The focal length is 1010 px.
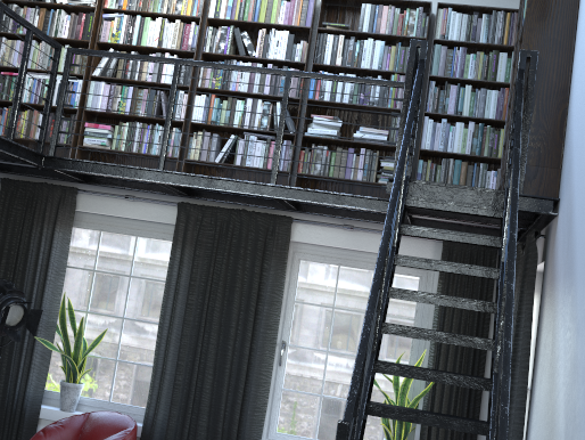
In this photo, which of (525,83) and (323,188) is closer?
(525,83)

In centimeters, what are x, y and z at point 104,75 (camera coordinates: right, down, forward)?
(-153, -117, 808)

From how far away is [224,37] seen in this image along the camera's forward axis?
7.95 metres

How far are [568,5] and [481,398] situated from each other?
314 cm

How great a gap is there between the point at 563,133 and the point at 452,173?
184 centimetres

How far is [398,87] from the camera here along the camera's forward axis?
23.1 ft

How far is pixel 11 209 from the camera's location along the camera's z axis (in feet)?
27.0

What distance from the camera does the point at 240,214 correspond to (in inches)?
313

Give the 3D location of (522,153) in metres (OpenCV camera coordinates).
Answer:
(1.30, -0.38, 5.75)

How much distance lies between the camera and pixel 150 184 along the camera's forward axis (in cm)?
815

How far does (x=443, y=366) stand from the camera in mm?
7626

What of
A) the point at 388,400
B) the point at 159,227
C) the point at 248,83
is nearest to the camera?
the point at 248,83

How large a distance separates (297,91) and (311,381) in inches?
88.9

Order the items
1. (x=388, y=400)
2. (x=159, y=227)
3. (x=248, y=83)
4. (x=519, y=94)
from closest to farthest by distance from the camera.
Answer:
1. (x=519, y=94)
2. (x=248, y=83)
3. (x=388, y=400)
4. (x=159, y=227)

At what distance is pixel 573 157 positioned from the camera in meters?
5.25

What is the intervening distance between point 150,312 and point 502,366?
15.3ft

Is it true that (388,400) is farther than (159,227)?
No

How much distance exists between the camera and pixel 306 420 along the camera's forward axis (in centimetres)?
798

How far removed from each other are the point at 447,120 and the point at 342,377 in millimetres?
2153

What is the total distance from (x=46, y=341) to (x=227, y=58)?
2.65m

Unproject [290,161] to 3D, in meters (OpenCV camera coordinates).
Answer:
(-0.01, -0.45, 7.77)

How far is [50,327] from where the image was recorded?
8.12 meters

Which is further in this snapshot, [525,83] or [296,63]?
[296,63]
